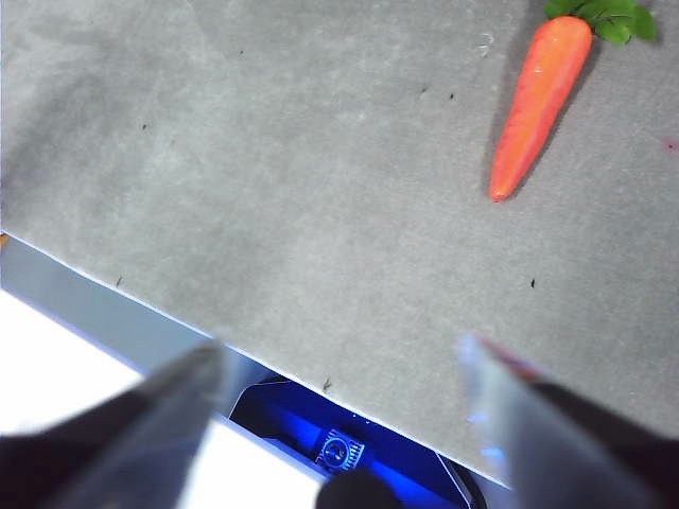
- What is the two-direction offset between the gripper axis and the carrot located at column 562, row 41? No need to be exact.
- right: 0.15 meters, up: 0.09 meters
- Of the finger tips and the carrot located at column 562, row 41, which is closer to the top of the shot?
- the carrot located at column 562, row 41
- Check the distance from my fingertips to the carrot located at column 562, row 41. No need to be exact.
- 0.31 meters
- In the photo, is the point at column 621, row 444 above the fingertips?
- no
